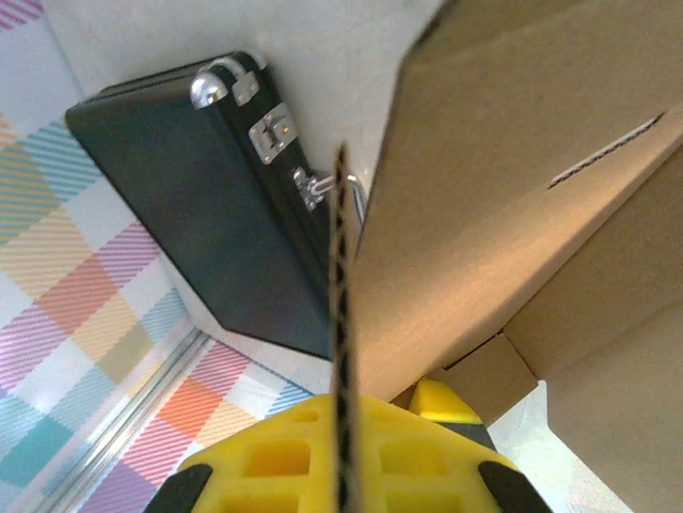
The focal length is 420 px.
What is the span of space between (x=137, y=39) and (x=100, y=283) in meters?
0.36

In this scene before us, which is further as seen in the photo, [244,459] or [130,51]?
[130,51]

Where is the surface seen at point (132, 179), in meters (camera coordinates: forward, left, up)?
(0.366, 0.179, 0.069)

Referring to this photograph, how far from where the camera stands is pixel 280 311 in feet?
1.32

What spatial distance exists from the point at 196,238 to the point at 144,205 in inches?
2.37

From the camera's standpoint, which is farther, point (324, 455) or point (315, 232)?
point (315, 232)

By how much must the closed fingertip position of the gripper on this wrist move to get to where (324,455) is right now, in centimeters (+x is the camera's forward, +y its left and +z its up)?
(-2.6, 0.3, 0.4)

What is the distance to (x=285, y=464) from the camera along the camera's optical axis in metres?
0.07

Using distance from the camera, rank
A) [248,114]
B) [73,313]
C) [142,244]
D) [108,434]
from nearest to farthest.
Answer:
[248,114] < [73,313] < [142,244] < [108,434]

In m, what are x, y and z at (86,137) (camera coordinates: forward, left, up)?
(0.353, 0.212, 0.102)

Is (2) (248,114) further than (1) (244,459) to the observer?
Yes

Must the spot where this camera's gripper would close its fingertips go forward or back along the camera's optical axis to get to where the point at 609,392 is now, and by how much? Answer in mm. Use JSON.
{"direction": "forward", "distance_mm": 124}

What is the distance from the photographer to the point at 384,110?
0.885ft

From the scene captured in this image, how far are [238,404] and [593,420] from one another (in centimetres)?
66.6

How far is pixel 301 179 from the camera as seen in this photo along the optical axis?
12.32 inches

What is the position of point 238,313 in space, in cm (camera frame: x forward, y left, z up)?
(46.1, 10.8, -6.1)

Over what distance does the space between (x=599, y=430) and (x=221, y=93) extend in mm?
294

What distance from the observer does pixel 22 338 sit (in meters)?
0.50

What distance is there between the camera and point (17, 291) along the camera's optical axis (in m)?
0.47

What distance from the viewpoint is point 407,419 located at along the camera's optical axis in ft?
0.25

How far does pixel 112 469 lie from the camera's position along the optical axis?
706 mm

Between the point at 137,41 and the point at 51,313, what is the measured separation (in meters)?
0.36

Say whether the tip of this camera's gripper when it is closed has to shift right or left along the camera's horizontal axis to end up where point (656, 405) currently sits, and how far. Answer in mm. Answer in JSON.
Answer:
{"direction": "right", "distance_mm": 149}

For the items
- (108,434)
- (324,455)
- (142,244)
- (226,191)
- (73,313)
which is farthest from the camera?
(108,434)

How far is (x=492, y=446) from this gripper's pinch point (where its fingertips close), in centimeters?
15.6

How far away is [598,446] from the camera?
0.24m
